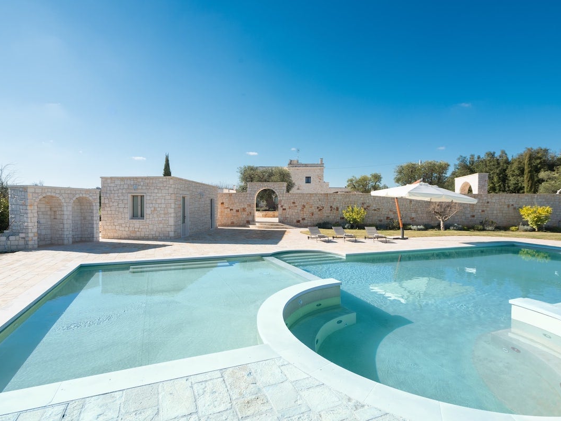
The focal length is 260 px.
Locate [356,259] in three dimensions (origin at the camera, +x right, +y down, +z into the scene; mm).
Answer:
(2799, 1825, 9697)

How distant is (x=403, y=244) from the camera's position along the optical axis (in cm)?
1244

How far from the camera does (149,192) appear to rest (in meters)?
12.8

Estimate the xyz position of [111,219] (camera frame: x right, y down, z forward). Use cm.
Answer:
(-855, 45, 1303)

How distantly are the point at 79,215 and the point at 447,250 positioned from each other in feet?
55.6

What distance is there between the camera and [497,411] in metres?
2.84

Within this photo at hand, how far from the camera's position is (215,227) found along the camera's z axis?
61.9 feet

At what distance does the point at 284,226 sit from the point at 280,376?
16491 millimetres

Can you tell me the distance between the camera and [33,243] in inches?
391

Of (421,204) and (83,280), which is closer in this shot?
(83,280)

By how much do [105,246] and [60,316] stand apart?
7.15 metres

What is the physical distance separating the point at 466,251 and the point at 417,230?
6.93 meters

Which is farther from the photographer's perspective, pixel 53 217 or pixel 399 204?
pixel 399 204

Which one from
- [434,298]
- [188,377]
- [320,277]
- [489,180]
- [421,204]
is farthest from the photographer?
[489,180]

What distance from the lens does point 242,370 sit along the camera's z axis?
2.61 metres

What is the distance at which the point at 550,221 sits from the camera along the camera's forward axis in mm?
19373

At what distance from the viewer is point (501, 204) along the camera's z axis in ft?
63.9

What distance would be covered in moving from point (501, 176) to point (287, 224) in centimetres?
3450

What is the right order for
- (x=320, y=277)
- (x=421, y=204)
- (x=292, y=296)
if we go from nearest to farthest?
(x=292, y=296) → (x=320, y=277) → (x=421, y=204)

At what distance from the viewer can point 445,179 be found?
1641 inches

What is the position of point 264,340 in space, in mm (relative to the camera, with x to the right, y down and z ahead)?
(-196, 1607, 3226)

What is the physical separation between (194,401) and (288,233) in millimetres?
13671
